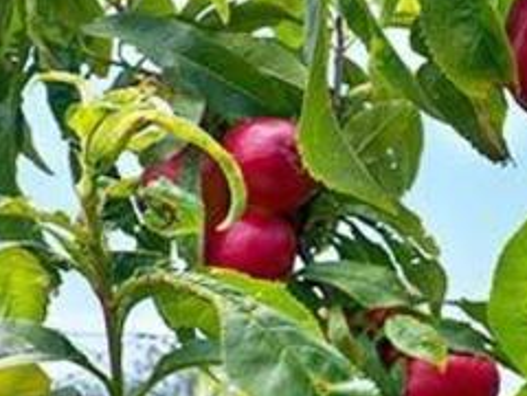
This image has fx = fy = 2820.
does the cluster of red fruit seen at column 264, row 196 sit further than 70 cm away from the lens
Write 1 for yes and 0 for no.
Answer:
1
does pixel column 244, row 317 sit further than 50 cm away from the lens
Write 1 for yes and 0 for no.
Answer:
1
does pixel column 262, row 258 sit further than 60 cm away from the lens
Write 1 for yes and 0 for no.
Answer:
1
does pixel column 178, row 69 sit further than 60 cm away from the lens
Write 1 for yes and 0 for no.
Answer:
1
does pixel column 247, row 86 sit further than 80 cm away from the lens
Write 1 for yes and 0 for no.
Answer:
1
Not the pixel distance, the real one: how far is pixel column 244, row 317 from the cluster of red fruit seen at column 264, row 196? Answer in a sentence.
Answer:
The actual distance between pixel column 244, row 317 and the cluster of red fruit seen at column 264, row 196 is close to 7.9 in.
